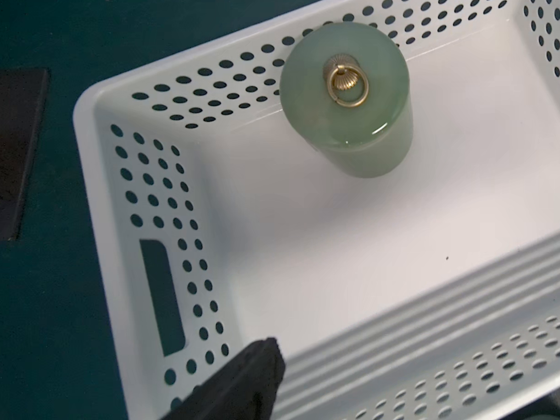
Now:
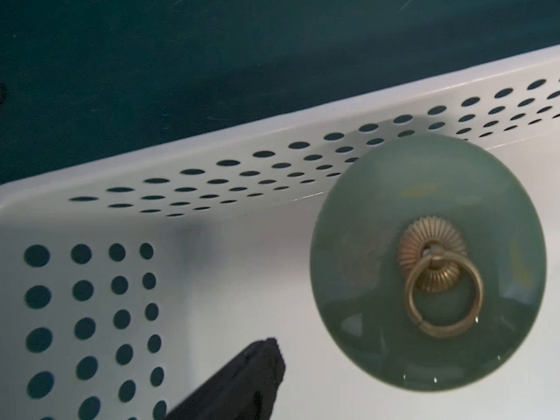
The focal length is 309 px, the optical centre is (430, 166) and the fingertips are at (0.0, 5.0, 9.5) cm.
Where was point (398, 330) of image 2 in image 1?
[327, 110]
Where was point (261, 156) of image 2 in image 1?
[246, 59]
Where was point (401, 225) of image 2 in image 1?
[324, 62]
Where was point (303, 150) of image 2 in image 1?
[271, 54]
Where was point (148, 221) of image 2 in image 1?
[173, 129]
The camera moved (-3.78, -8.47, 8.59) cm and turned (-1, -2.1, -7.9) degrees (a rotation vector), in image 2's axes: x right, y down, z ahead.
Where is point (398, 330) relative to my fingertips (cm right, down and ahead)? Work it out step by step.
Match in image 1: (327, 110)
Lens distortion: small
Corrected for the turn = (327, 110) rotated by (1, 2.1, 7.9) degrees = (348, 92)
Parallax in y = 92 − 330 = -238 px
Pixels from centre = 92 − 166 = -74 px
Depth = (focal length × move down − pixels from centre × move ahead) / parallax = (309 × (-8.47) − (-74) × 8.59) / (-238) = (-2617.23 − (-635.66)) / (-238) = -1981.57 / (-238) = 8.3 cm
Right of the camera ≈ -0.9 cm
Down from the camera ≈ 4.1 cm
From the fingertips = (right, down, depth) − fingertips = (-0.9, 4.1, 8.3) − (0.0, 5.0, 9.5) = (-0.9, -0.9, -1.2) cm
Would the fingertips close on that exact spot? maybe
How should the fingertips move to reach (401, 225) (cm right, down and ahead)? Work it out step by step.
Match in image 1: (324, 62)
Lens distortion: small, but non-square pixels can throw off triangulation
Depth by eye ≈ 9.6 cm
Right of the camera = (x − centre x) × depth / focal length = (401 − 430) × 9.6 / 309 = -0.9 cm
Down from the camera = (y − centre y) × depth / focal length = (225 − 166) × 9.6 / 309 = 1.8 cm
From the fingertips = (right, down, depth) − fingertips = (-0.9, 1.8, 9.6) − (0.0, 5.0, 9.5) = (-0.9, -3.2, 0.1) cm
Would the fingertips close on that exact spot? no
